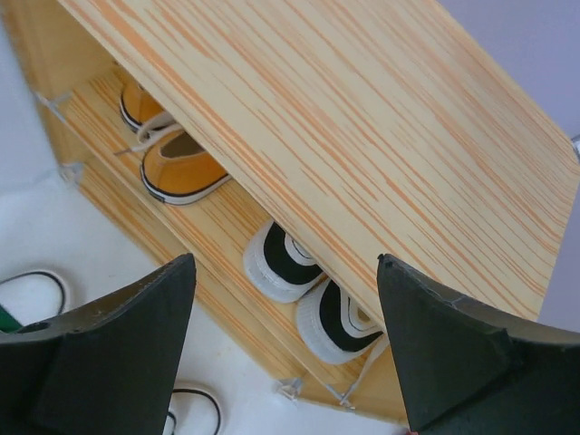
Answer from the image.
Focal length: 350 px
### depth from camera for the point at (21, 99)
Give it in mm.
About 310 millimetres from the camera.

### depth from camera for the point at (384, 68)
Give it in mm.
About 275 millimetres from the camera.

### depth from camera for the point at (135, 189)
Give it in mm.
About 330 millimetres from the camera.

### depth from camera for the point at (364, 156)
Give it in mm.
About 233 millimetres from the camera.

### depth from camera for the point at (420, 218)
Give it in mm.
About 232 millimetres from the camera.

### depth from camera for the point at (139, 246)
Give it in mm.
About 459 millimetres from the camera.

